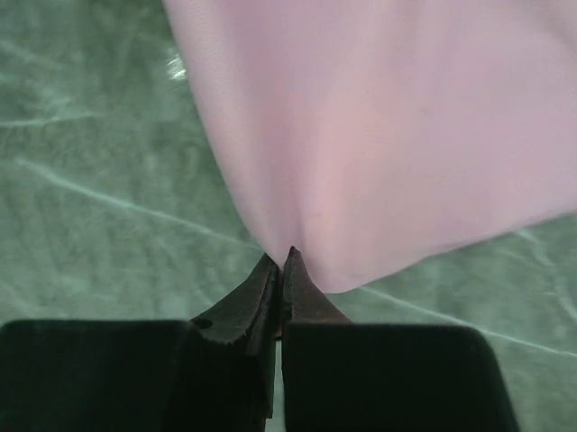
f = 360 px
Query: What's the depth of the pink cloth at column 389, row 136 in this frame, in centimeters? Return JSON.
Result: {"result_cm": 16.5}
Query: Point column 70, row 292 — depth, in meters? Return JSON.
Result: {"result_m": 0.186}
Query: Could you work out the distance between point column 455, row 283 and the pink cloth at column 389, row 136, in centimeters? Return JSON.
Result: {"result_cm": 8.9}
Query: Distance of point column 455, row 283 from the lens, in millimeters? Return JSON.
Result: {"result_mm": 189}
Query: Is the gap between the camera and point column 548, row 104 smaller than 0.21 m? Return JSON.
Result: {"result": true}
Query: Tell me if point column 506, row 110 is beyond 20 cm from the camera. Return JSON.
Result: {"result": false}
